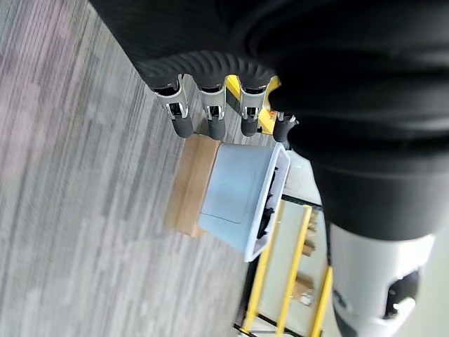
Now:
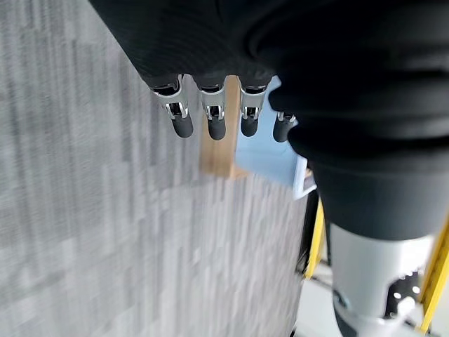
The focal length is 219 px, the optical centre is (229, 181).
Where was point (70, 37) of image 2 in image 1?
[88, 121]
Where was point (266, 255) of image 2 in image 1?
[208, 309]
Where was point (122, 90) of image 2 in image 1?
[116, 160]
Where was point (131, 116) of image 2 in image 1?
[118, 180]
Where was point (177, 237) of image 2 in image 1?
[131, 289]
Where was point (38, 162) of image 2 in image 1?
[31, 216]
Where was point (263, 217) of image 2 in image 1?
[210, 269]
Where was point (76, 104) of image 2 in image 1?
[77, 170]
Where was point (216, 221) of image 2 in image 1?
[168, 273]
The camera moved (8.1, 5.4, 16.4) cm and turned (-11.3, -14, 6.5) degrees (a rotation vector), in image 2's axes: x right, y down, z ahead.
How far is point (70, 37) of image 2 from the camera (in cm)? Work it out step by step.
In image 1: (88, 121)
Lens distortion: small
Corrected for the turn = (88, 121) rotated by (11.3, 14, -6.5) degrees = (141, 95)
Shift in x = 141 - 70 = 71 px
Pixels from centre = 141 - 229 = -88 px
Depth = (focal length * move right - pixels from centre * move ahead) / shift = (219 * 8.1 - (-88) * 16.4) / 71 = (1773.9 - (-1443.2)) / 71 = 3217.1 / 71 = 45.3 cm
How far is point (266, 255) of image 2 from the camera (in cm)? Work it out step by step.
In image 1: (208, 309)
Lens distortion: small
Corrected for the turn = (208, 309) rotated by (11.3, 14, -6.5) degrees = (273, 256)
Shift in x = 273 - 266 = 7 px, too small to triangulate
Depth ~ 156.8 cm
